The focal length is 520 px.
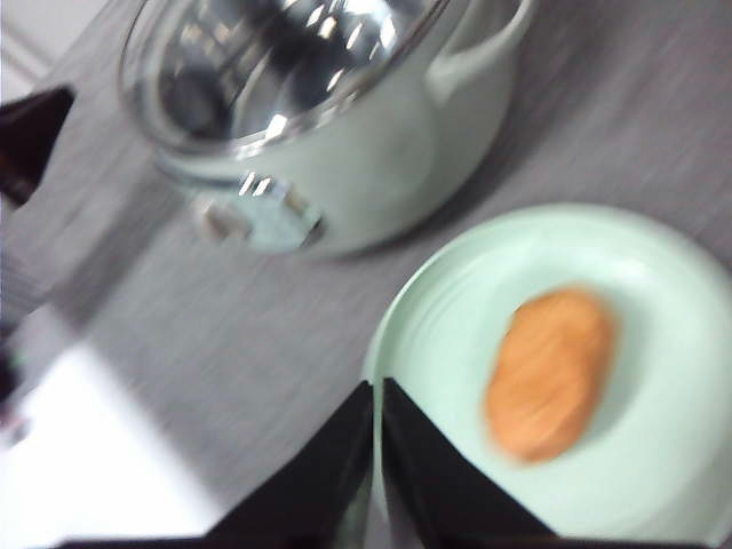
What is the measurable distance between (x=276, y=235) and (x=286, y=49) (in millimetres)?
204

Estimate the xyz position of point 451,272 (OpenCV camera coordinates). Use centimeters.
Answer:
(4.9, 0.0, 33.4)

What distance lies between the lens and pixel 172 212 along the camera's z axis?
0.49m

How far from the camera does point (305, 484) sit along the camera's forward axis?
79 millimetres

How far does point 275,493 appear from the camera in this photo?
0.08 meters

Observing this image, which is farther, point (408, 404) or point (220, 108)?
point (220, 108)

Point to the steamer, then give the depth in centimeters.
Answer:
[309, 126], 26.6 centimeters

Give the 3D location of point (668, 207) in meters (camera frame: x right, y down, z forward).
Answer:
(0.180, -0.040, 0.320)

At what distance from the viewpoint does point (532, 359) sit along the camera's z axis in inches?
9.85

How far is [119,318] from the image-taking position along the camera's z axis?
0.45 metres

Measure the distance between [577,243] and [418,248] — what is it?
4.31 inches

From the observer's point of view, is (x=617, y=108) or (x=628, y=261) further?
(x=617, y=108)

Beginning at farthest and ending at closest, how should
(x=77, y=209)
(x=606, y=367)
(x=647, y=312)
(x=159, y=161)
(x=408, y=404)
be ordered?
(x=77, y=209)
(x=159, y=161)
(x=647, y=312)
(x=606, y=367)
(x=408, y=404)

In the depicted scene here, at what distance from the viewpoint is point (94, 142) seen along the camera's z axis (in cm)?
59.0

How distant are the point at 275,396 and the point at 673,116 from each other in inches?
12.94

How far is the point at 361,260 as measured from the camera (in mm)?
384

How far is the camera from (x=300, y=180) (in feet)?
0.93

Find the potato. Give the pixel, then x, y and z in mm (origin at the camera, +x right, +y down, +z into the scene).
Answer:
(549, 371), at (82, 47, 246)

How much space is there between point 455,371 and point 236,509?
0.847 feet
